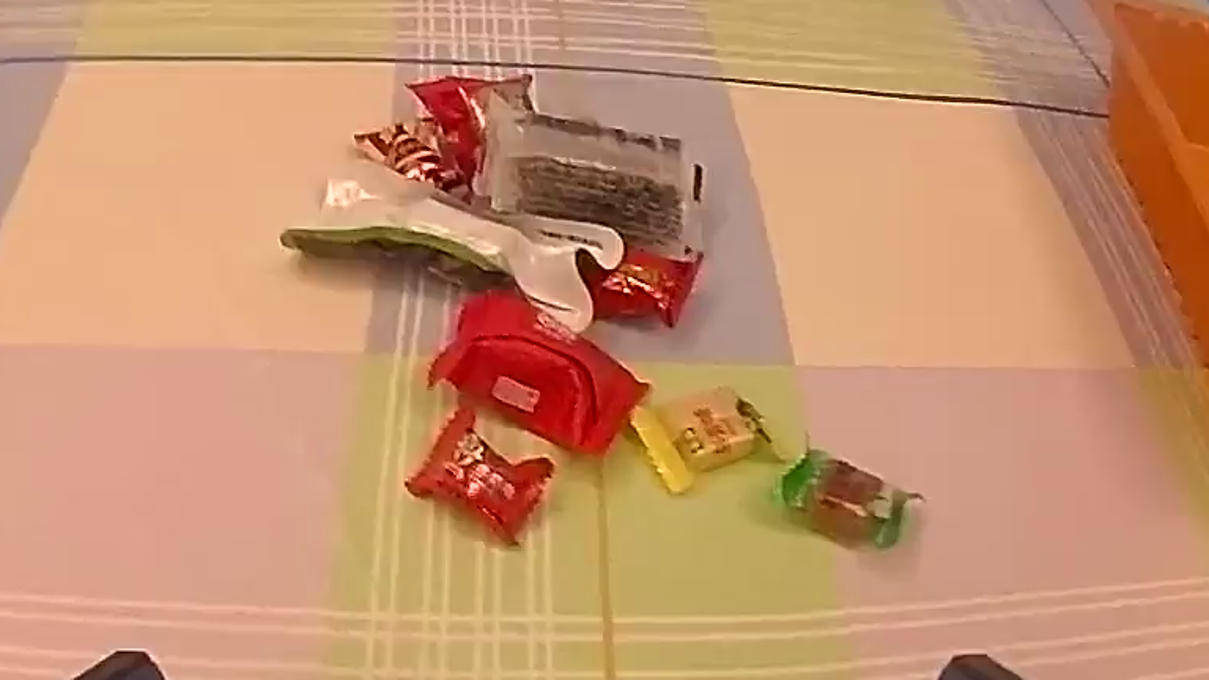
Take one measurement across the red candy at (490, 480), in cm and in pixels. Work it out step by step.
Actual size ~ 3.7 cm
Edge pixels: (434, 444), (534, 509)
Size in the image = sqrt((534 - 434)**2 + (509 - 444)**2) = 119 px
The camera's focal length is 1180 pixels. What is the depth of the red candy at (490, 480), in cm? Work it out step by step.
Depth = focal length * actual size / size in the image = 1180 * 3.7 / 119 = 36.7 cm
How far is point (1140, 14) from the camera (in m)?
0.508
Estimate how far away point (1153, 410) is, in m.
0.414
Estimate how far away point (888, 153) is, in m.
0.504
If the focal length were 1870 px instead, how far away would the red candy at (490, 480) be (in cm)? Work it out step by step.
Depth = focal length * actual size / size in the image = 1870 * 3.7 / 119 = 58.1 cm
